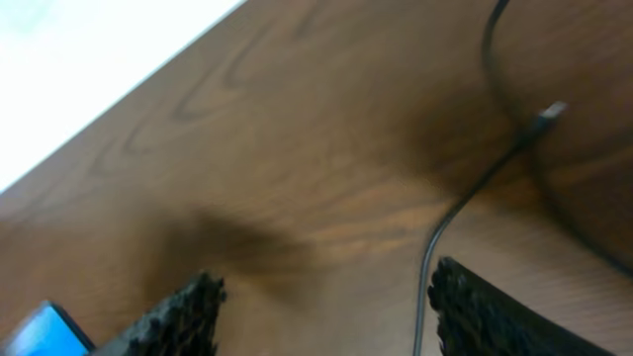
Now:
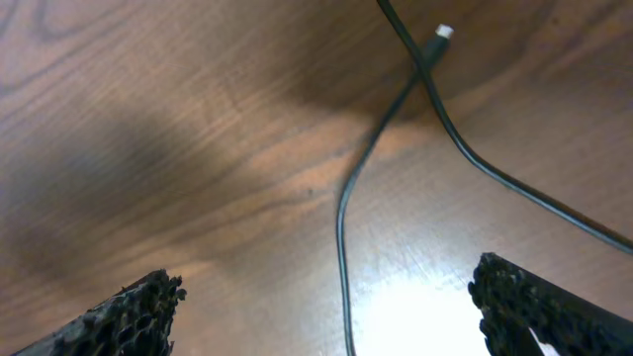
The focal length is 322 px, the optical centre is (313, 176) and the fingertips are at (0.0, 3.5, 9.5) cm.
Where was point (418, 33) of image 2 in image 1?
[528, 109]
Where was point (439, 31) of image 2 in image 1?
[548, 110]
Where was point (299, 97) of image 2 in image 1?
[409, 150]
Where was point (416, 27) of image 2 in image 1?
[525, 105]
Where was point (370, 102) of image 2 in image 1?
[470, 165]
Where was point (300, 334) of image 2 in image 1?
out of view
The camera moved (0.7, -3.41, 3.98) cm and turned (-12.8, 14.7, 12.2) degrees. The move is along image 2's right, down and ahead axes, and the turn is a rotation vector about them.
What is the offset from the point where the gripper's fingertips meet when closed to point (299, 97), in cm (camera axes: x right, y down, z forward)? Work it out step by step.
Same point in image 1: (409, 150)
Lens distortion: small
Corrected for the turn = (409, 150) rotated by (12.8, -14.7, -12.2) degrees = (311, 66)
Disparity in y = 66 - 97 = -31 px
Pixels from centre = 66 - 176 = -110 px
Depth = (focal length * move down - pixels from centre * move ahead) / disparity = (322 * (-3.41) - (-110) * 3.98) / (-31) = (-1098.02 - (-437.8)) / (-31) = -660.22 / (-31) = 21.3 cm
Right of the camera = (x - centre x) * depth / focal length = (299 - 313) * 21.3 / 322 = -0.9 cm
Down from the camera = (y - centre y) * depth / focal length = (97 - 176) * 21.3 / 322 = -5.2 cm
Offset = (right, down, depth) - fingertips = (-0.9, -5.2, 21.3) - (0.0, 3.5, 9.5) = (-0.9, -8.7, 11.8) cm
Would closing now pinch that exact spot? no
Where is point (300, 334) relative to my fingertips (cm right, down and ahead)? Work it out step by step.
Same point in image 1: out of view, so can't triangulate
Depth: about 22.6 cm
Right of the camera = (x - centre x) * depth / focal length = (300 - 313) * 22.6 / 322 = -0.9 cm
Down from the camera = (y - centre y) * depth / focal length = (334 - 176) * 22.6 / 322 = 11.1 cm
Offset = (right, down, depth) - fingertips = (-0.9, 11.1, 22.6) - (0.0, 3.5, 9.5) = (-0.9, 7.6, 13.1) cm
Would closing now pinch that exact spot? no
